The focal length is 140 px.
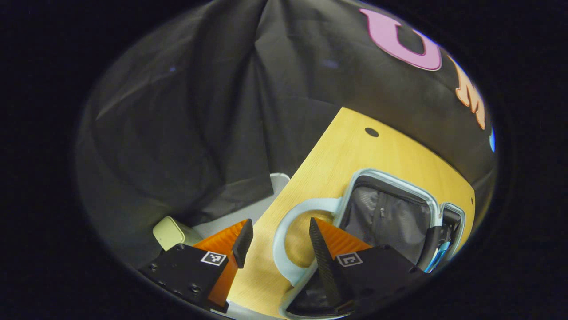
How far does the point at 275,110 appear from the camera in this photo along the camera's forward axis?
600 millimetres

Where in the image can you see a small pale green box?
(171, 231)

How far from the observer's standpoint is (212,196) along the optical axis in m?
0.65

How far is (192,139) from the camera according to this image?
423 mm

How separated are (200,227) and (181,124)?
0.71m

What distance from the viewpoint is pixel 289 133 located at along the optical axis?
0.69 m

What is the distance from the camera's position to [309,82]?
47.7 centimetres

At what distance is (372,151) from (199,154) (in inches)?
23.29

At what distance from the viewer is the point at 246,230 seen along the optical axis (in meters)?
0.11

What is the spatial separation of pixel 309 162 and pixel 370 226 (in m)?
0.20

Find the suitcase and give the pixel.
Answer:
[390, 178]

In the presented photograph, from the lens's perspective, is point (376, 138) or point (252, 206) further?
point (252, 206)

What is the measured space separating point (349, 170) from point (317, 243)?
0.779ft

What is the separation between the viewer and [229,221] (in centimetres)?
77.7

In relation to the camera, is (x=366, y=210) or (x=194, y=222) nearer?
(x=366, y=210)

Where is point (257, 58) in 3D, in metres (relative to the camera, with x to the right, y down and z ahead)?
(-0.103, -0.458, 0.404)

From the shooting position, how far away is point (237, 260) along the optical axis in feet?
0.24

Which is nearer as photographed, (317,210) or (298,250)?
(298,250)

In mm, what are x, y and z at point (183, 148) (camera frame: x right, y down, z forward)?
(-356, -58, 406)
